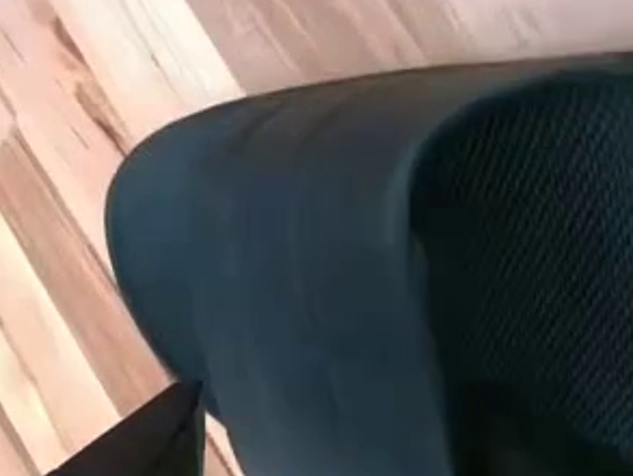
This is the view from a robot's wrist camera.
Compute the depth of the spot at (48, 46) in camera coordinates. [cm]
22.6
Compute the depth of the spot at (182, 31) in camera coordinates. [cm]
19.1
Compute the depth of the spot at (290, 74) in camera coordinates. [cm]
17.6
Compute the depth of the spot at (618, 27) in camera coordinates. [cm]
13.2
Compute the depth of the spot at (87, 273) in camera coordinates. [cm]
25.2
